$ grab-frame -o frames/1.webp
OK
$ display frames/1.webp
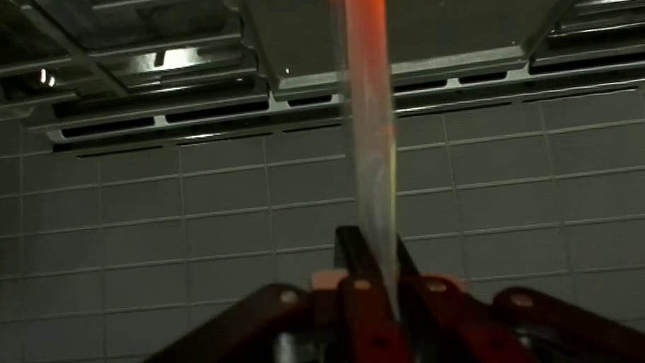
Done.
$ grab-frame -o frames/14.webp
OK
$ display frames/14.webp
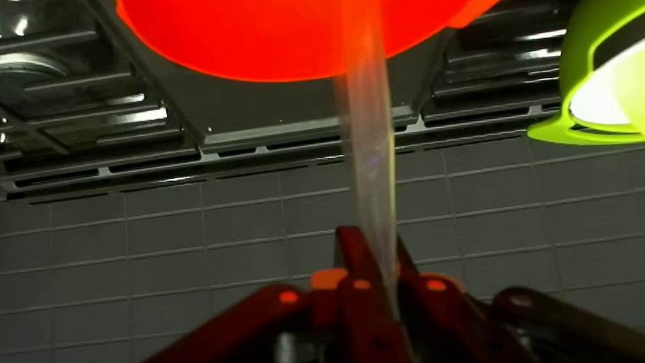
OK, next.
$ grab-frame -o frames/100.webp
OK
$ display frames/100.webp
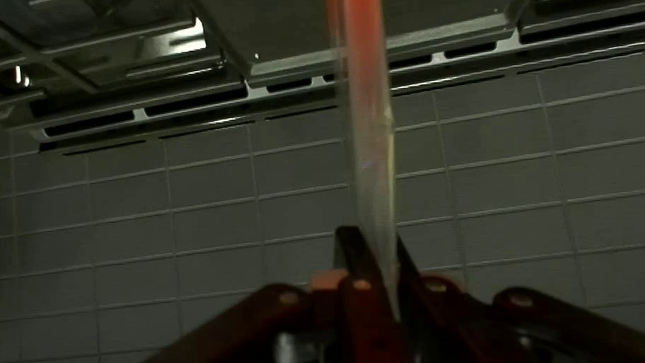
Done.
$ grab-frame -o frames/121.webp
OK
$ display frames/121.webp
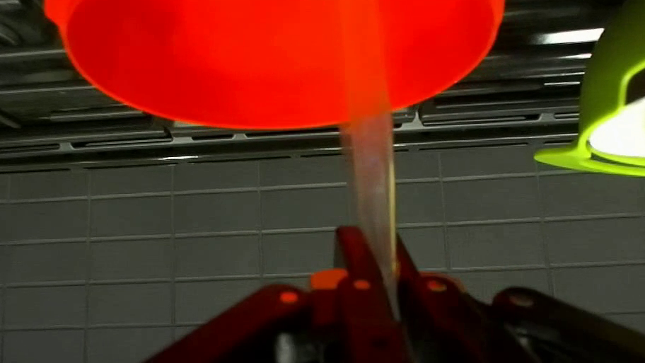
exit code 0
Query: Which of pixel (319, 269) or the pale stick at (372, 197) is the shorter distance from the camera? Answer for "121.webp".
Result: the pale stick at (372, 197)
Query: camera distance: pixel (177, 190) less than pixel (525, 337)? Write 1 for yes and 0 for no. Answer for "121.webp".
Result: 0
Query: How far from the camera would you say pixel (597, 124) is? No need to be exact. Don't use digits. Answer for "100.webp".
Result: five hundred thirteen millimetres
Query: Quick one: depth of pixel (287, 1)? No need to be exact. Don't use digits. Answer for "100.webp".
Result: three hundred sixty-three millimetres
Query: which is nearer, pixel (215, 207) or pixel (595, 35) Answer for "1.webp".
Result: pixel (595, 35)
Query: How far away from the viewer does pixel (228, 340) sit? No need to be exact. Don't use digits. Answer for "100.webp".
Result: one hundred millimetres
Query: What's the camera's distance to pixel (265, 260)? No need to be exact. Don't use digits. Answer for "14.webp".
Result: six hundred two millimetres
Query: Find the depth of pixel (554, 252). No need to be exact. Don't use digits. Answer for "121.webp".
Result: five hundred forty-nine millimetres
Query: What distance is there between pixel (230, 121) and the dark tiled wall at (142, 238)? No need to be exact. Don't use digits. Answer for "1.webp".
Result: one hundred sixty-four millimetres
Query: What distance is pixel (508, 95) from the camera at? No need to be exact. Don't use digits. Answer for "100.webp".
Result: five hundred twenty-seven millimetres
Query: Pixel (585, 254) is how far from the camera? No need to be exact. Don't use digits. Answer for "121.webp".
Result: five hundred forty-eight millimetres
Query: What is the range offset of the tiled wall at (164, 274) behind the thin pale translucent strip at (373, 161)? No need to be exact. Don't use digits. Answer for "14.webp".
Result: four hundred fifty-one millimetres
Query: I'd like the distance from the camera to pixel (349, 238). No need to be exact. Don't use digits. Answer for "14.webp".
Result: one hundred fifty-eight millimetres
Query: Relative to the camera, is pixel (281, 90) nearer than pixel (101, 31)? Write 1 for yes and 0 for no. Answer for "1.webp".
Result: 0
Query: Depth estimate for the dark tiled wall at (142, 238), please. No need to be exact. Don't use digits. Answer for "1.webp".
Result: five hundred sixty-two millimetres
